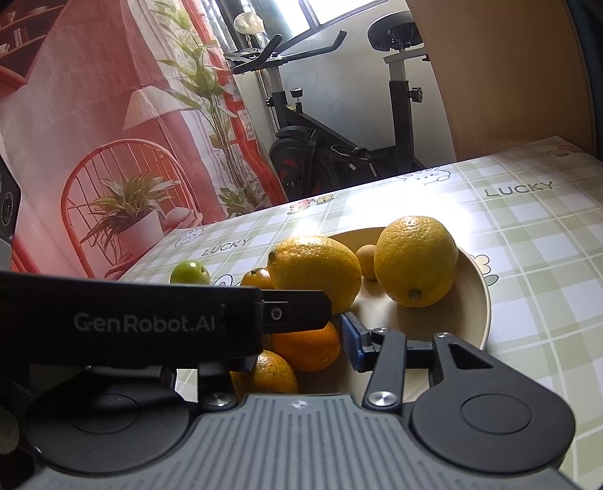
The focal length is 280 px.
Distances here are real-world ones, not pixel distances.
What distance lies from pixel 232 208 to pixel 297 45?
0.93 m

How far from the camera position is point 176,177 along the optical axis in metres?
0.80

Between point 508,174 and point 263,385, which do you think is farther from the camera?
point 508,174

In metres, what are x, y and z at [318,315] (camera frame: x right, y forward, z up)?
(0.009, 0.126, -0.030)

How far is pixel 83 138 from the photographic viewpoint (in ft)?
1.87

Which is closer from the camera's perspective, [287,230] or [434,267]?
[434,267]

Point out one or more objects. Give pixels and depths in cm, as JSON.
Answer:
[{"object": "black bar", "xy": [151, 320], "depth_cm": 5.3}]

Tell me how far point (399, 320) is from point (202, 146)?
930mm

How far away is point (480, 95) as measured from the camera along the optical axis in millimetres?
379

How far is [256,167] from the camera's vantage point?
119.6 cm

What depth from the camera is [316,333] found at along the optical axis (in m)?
0.15

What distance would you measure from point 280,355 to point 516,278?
0.556 feet

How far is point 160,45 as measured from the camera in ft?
2.38

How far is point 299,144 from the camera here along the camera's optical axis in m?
1.20

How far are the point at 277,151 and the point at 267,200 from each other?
0.27 metres

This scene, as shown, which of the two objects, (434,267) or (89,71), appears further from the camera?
(89,71)

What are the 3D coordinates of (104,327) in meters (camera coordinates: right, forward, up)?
(-0.040, 0.046, -0.016)

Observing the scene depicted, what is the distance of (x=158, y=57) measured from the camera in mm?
727
